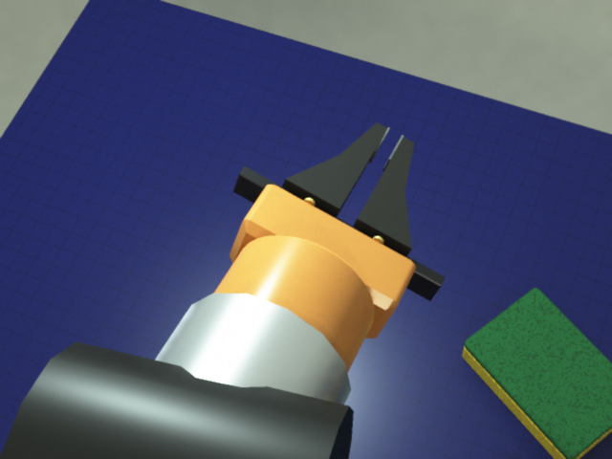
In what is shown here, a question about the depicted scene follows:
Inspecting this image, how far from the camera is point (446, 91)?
779mm

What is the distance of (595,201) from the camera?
72.7cm

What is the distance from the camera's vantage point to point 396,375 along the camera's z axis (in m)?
0.675

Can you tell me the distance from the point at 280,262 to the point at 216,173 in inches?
14.38

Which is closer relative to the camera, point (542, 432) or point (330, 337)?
point (330, 337)

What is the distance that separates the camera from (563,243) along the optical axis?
71.3 cm

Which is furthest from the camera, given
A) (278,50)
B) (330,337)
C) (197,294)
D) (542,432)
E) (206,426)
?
(278,50)

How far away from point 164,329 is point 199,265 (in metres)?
0.053

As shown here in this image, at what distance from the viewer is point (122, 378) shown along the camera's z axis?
34.6 cm

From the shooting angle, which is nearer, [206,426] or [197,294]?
[206,426]

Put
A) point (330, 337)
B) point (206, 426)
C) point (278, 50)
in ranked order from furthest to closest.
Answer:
point (278, 50)
point (330, 337)
point (206, 426)

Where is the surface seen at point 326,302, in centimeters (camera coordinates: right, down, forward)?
(0.8, 2.8, 39.3)

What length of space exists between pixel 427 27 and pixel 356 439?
3.708 ft

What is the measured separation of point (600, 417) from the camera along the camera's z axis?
0.628 meters

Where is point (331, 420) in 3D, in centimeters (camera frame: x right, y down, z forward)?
(0.8, 6.3, 33.9)

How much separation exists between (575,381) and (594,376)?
0.013m

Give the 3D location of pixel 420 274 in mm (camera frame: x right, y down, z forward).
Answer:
(50, 20, 445)

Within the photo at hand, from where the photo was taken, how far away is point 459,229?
723 millimetres

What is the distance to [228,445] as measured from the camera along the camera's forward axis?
1.068 ft

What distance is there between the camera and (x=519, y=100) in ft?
5.230

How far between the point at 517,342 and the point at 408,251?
0.235m

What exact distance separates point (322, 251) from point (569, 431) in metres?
0.293
